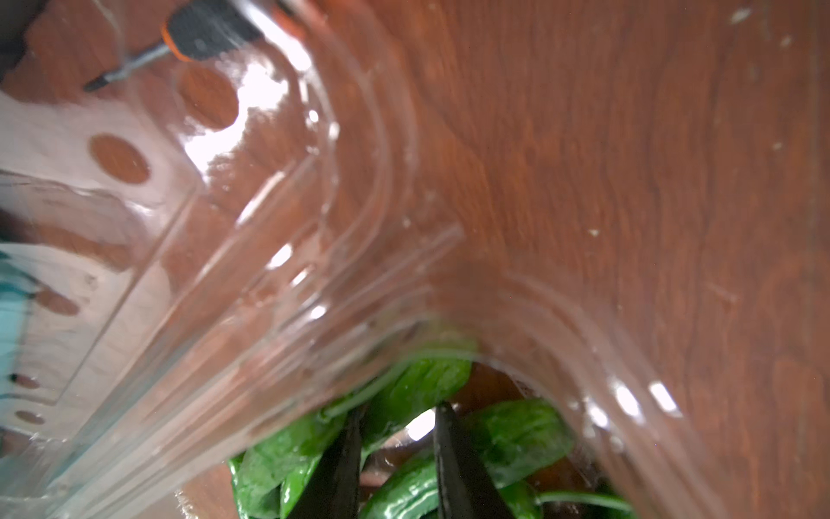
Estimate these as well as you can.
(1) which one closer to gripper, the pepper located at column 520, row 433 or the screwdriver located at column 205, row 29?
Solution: the pepper
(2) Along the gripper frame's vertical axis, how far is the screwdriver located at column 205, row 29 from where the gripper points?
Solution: up by 4.2 inches
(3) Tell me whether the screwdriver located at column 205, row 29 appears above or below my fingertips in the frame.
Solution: above
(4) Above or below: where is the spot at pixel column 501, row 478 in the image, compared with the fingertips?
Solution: below
